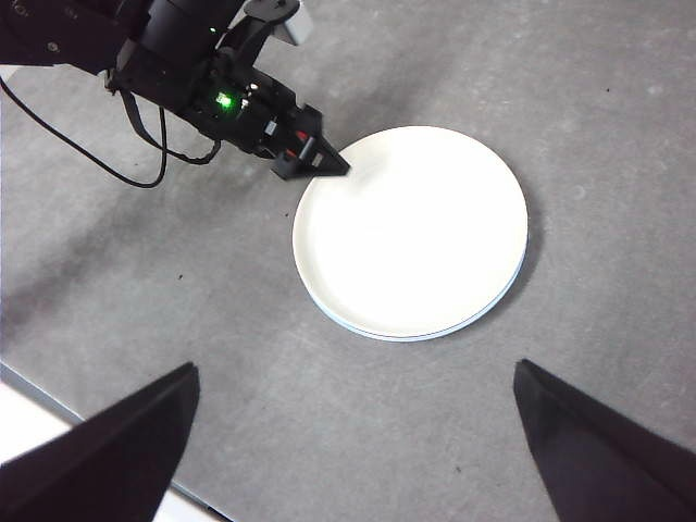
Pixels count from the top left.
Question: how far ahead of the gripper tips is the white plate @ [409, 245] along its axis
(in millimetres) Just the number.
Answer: 315

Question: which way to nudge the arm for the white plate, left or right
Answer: right

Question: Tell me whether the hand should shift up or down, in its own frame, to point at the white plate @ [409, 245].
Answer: down

